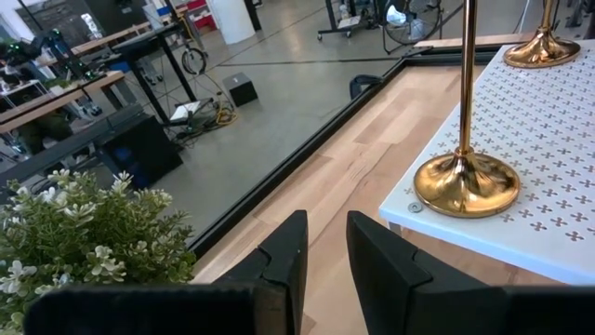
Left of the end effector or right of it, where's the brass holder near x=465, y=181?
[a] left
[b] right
b
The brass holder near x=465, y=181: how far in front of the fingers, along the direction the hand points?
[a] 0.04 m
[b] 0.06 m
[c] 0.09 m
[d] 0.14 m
c
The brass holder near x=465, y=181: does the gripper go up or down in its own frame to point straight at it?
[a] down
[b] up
a
